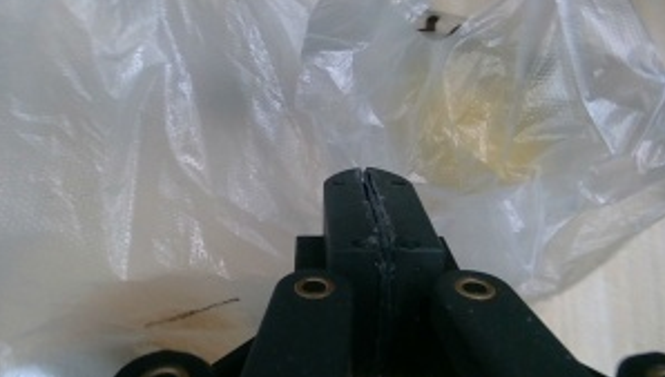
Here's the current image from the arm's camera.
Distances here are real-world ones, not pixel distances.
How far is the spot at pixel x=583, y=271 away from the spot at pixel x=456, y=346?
The spot at pixel x=583, y=271 and the spot at pixel x=456, y=346 sit about 186 millimetres from each other.
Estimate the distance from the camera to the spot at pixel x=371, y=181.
The distance between the lens and the spot at pixel x=371, y=181 is 124 millimetres.
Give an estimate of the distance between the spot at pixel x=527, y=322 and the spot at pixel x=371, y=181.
The spot at pixel x=527, y=322 and the spot at pixel x=371, y=181 sit about 64 millimetres from each other.
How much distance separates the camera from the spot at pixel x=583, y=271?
From the viewpoint of this photo, the spot at pixel x=583, y=271 is 223 millimetres away.
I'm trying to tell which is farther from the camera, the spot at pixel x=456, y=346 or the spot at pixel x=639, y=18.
Out of the spot at pixel x=456, y=346 and the spot at pixel x=639, y=18, the one further from the camera is the spot at pixel x=639, y=18.
